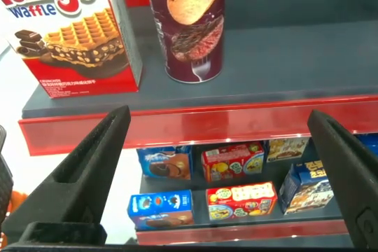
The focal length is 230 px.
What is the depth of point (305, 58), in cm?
25.5
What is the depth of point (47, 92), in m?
0.213
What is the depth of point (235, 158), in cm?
48.8
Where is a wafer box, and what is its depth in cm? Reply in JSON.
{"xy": [75, 42], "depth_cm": 17.9}
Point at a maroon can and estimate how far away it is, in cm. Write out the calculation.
Location: (190, 38)
Opposite edges: (160, 41), (223, 41)
Apparent size = 223 − 160 = 63 px
True size ≈ 5.7 cm
Distance from the camera = focal length × true size / apparent size = 230 × 5.7 / 63 = 20.8 cm
